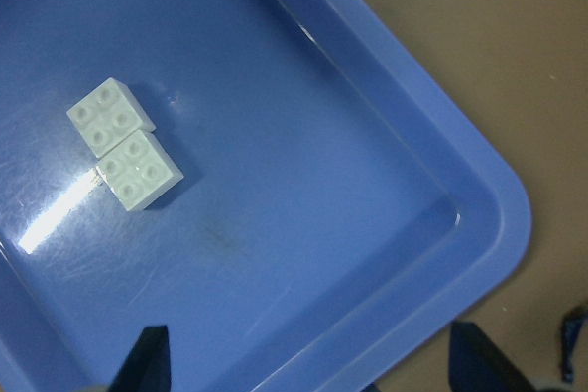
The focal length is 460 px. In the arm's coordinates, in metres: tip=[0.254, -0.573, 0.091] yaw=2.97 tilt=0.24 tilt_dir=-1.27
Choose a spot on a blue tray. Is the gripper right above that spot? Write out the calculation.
Blue tray: pixel (342, 214)
Where the gripper would land: (314, 295)
Offset right in the picture ≈ 0.017 m
Offset up in the picture ≈ 0.043 m
Picture right, in the arm's axes = (cos(yaw), sin(yaw)) = (cos(2.97), sin(2.97)) = (-0.985, 0.171)
Picture up, in the arm's axes = (-sin(yaw), cos(yaw)) = (-0.171, -0.985)
Move = offset right * picture right + offset up * picture up = 0.017 * (-0.985, 0.171) + 0.043 * (-0.171, -0.985) = (-0.024, -0.039) m
Goal = tip + move = (0.254, -0.573) + (-0.024, -0.039) = (0.230, -0.612) m
Length of the move = sqrt((-0.024)^2 + (-0.039)^2) = 0.046 m
Lined up (within 0.02 m)? 0.046 >= 0.02, so no
